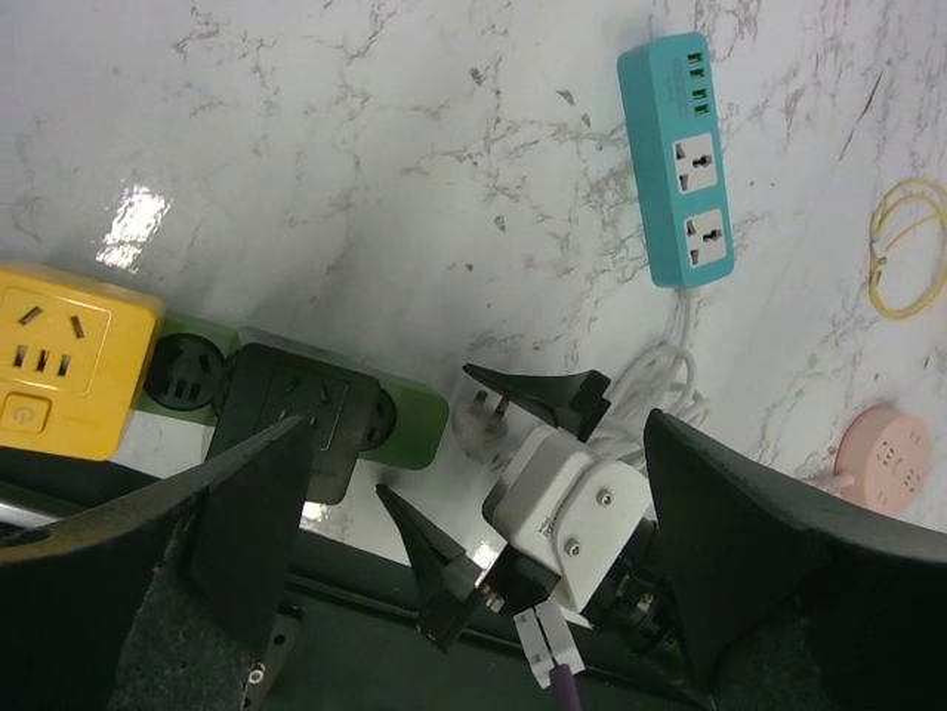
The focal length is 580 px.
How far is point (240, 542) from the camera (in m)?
0.107
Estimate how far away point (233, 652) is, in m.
0.104
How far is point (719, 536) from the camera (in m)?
0.103
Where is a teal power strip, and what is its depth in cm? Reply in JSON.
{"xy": [666, 80], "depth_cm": 35.5}
